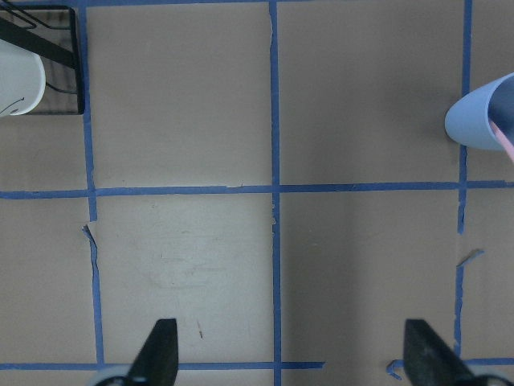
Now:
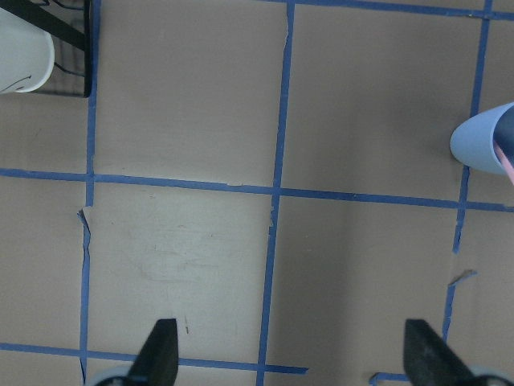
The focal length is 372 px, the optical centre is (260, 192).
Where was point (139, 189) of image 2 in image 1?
[140, 199]
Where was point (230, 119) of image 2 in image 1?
[223, 122]
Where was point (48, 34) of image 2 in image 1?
[37, 55]
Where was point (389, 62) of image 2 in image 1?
[375, 50]
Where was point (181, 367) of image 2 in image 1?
[198, 370]
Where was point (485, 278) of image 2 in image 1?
[493, 256]
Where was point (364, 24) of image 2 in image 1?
[347, 15]
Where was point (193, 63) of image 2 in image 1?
[182, 70]
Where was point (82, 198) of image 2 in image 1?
[85, 213]
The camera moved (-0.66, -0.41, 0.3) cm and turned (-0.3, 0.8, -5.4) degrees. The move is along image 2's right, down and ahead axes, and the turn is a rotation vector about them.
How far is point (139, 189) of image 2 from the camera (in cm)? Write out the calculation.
In image 1: (140, 199)
Lens distortion: small
Corrected for the turn = (140, 199) rotated by (0.3, -0.8, 5.4) degrees = (134, 185)
Parallax in x = 134 - 139 = -5 px, too small to triangulate
Estimated depth ≈ 48.2 cm
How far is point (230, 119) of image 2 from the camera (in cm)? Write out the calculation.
In image 1: (223, 122)
Lens distortion: small
Corrected for the turn = (223, 122) rotated by (0.3, -0.8, 5.4) degrees = (225, 116)
Parallax in x = 225 - 230 = -5 px, too small to triangulate
Estimated depth ≈ 47.3 cm
